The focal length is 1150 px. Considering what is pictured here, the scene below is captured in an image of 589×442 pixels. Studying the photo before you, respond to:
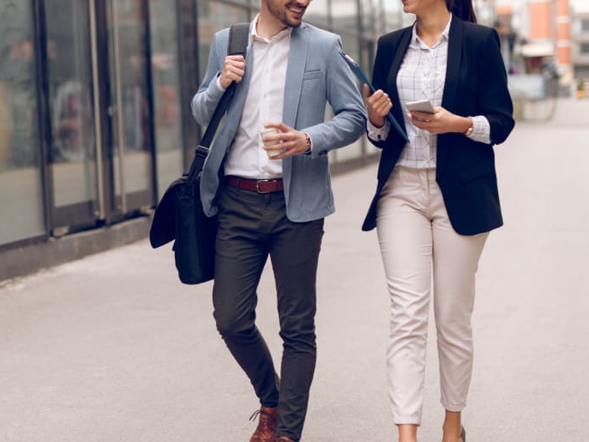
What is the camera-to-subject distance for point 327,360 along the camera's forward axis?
20.5ft

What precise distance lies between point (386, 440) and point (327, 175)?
1156mm

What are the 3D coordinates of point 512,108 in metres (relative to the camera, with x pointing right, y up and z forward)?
(0.81, 0.42, 4.29)

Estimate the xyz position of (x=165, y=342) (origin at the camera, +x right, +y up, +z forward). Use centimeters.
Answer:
(-77, -72, 679)

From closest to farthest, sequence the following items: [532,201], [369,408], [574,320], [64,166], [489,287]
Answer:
[369,408] → [574,320] → [489,287] → [64,166] → [532,201]

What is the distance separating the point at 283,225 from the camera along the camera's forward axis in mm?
4235

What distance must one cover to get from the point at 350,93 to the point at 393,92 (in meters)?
0.24

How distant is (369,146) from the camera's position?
80.3 feet

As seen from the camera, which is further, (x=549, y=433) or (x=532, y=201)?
(x=532, y=201)

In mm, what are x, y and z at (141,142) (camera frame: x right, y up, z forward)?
(-1646, 841, 12341)

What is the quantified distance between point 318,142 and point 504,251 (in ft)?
21.8

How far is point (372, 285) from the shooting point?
8.80 metres

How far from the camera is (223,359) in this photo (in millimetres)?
6318

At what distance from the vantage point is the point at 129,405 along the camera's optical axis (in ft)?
17.8

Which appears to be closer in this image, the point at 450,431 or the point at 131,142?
the point at 450,431

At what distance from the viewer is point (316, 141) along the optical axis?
4.09 meters

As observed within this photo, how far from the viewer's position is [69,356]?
6496 mm

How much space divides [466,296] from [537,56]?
251 feet

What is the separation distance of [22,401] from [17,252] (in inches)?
162

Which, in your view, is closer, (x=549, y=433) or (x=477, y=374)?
(x=549, y=433)

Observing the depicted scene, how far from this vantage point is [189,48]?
13647 mm

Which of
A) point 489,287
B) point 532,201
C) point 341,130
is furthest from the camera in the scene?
point 532,201

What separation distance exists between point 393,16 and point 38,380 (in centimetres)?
2228
